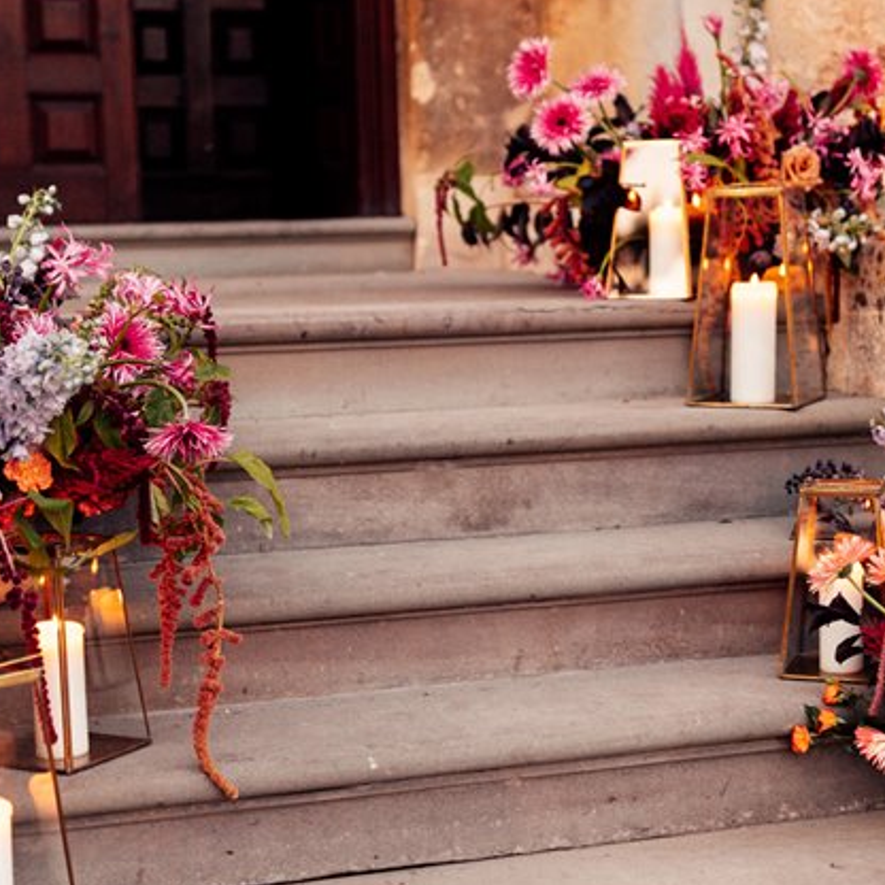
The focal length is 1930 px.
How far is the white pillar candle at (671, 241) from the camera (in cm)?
423.8
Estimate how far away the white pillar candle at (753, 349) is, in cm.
375.0
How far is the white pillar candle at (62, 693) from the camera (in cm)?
272.9
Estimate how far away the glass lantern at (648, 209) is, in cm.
424.2
